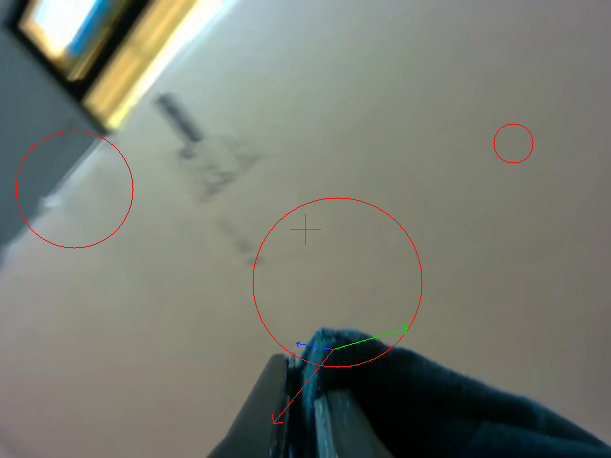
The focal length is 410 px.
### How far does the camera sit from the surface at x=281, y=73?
421 mm.

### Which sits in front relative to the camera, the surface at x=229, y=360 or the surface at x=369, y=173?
The surface at x=369, y=173.

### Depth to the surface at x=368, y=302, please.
485 mm.

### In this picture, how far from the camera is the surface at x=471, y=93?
373 mm.

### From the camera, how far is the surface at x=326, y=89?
412 mm.

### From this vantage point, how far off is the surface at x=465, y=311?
451 mm.

